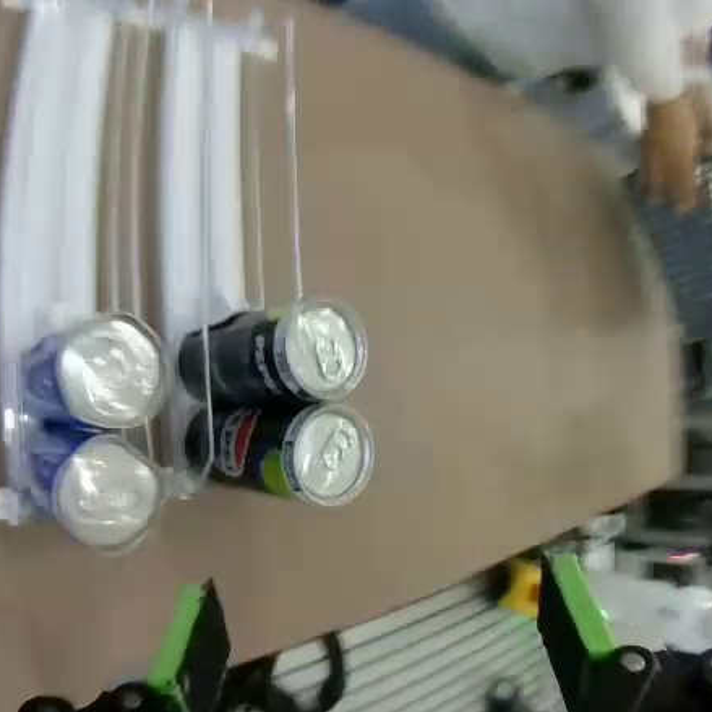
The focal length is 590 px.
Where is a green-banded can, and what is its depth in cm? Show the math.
Pixel: (310, 454)
Edges: (291, 411), (291, 497)
Size in pixels = 497 - 411 = 86 px
Physical size: about 4.6 cm
Depth = focal length * physical size / size in pixels = 590 * 4.6 / 86 = 31.6 cm
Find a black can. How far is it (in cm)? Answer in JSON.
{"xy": [302, 356], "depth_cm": 30.0}
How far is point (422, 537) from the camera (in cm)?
56.1
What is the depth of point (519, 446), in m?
0.669
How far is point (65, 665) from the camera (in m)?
0.345
